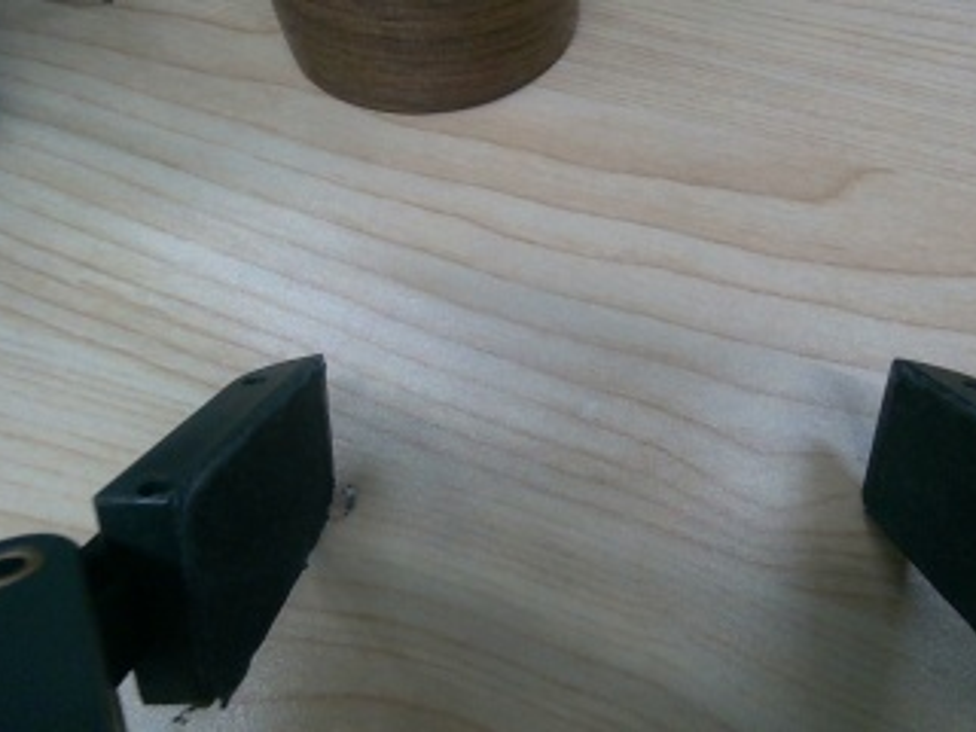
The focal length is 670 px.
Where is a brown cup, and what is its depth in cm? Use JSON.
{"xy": [413, 56], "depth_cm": 12.6}
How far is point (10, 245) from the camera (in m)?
0.12
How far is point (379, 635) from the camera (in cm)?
9.3
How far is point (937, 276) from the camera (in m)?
0.12
